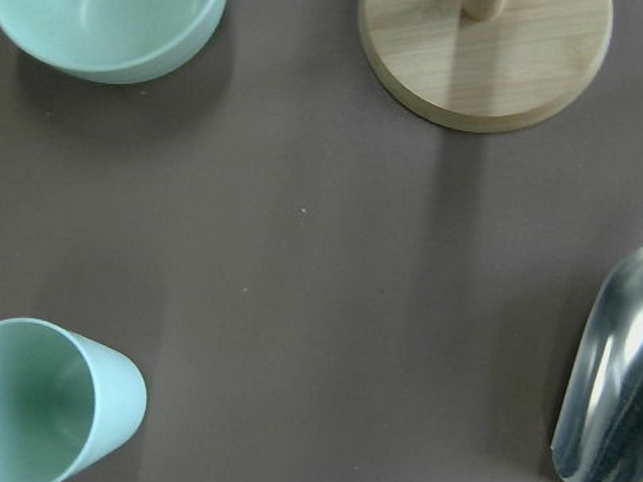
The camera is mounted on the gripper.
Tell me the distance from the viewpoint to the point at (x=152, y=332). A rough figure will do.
36 centimetres
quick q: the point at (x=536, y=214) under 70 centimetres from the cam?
yes
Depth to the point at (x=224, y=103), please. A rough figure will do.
39 centimetres
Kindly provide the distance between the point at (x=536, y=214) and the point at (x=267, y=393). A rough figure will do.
18 centimetres
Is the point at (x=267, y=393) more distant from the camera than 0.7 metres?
no
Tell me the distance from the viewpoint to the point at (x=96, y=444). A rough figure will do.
28 centimetres
